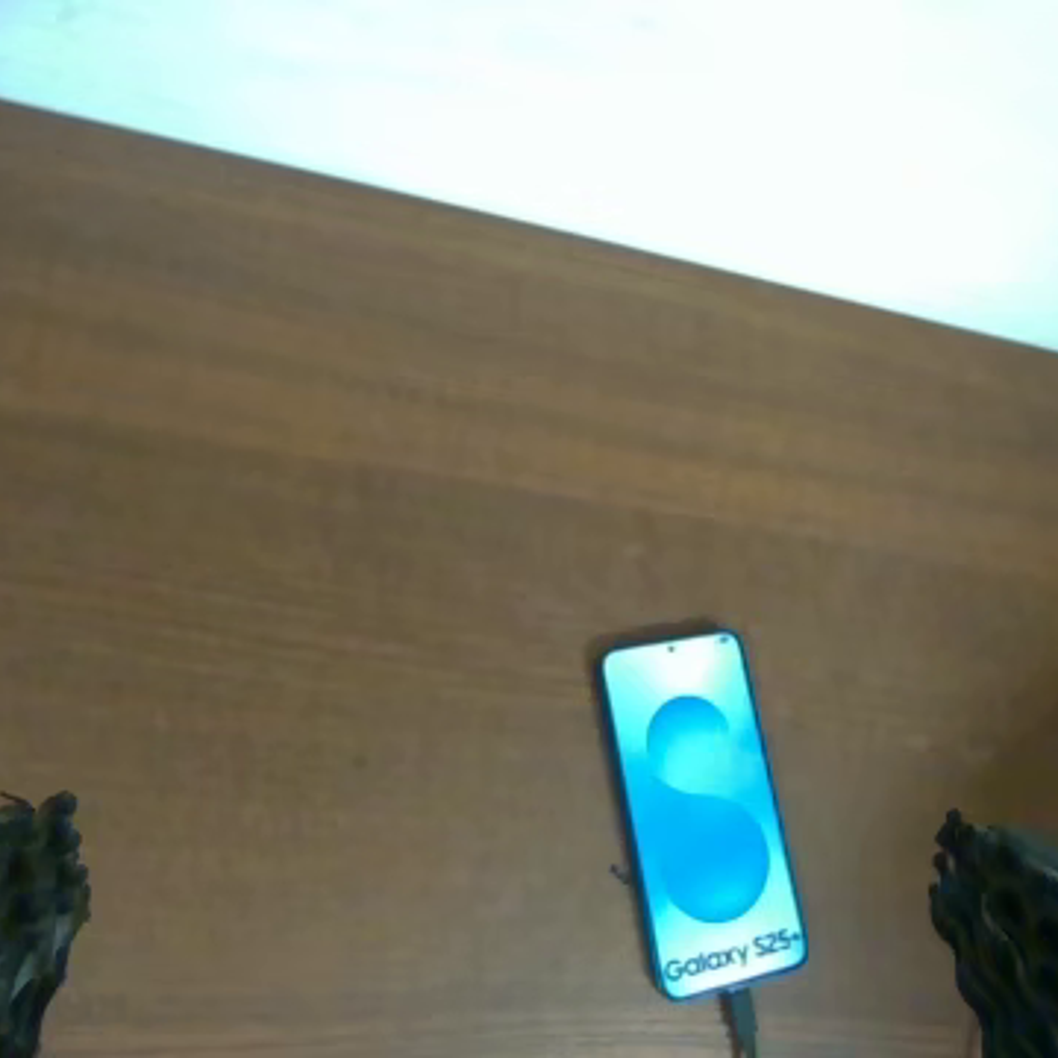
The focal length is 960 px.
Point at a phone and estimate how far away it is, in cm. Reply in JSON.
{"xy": [718, 894], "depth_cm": 43.6}
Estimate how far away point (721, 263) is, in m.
0.534
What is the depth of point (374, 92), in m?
0.425
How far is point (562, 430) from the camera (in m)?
0.485
